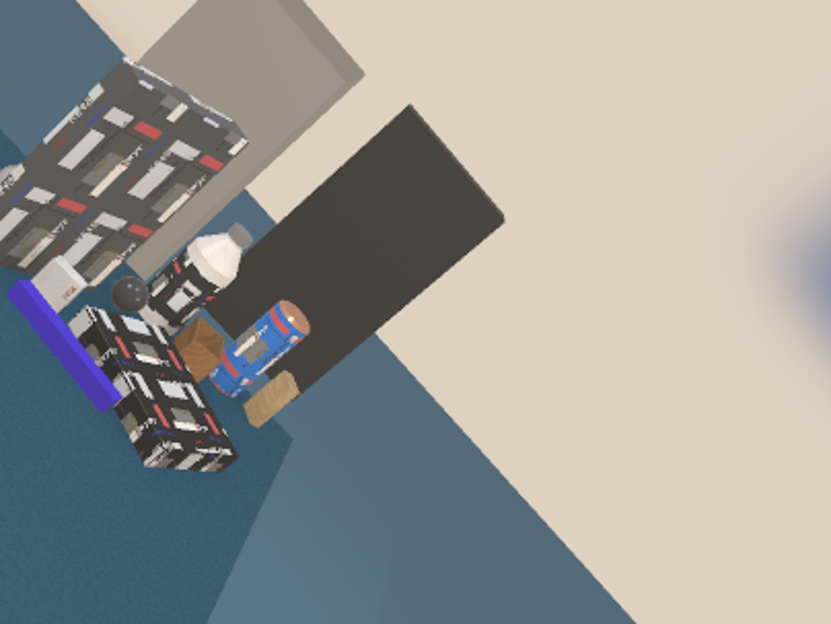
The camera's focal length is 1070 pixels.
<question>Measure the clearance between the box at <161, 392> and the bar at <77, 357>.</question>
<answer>0.7cm</answer>
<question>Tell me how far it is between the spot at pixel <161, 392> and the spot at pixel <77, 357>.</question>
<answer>10.2cm</answer>
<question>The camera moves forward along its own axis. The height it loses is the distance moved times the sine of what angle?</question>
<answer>12°</answer>
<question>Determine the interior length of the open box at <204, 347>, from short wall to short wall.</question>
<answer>6.0cm</answer>
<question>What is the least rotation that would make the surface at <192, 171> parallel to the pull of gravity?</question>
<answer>0°</answer>
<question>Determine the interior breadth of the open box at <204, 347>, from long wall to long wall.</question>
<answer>3.8cm</answer>
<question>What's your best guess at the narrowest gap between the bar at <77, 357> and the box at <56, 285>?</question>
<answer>0.9cm</answer>
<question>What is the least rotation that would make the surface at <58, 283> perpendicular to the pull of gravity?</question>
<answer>89°</answer>
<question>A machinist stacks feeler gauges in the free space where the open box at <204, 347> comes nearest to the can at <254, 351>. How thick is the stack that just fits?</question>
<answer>0.8cm</answer>
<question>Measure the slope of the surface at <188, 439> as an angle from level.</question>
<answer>1°</answer>
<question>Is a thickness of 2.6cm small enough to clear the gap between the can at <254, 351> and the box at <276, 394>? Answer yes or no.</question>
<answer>no</answer>
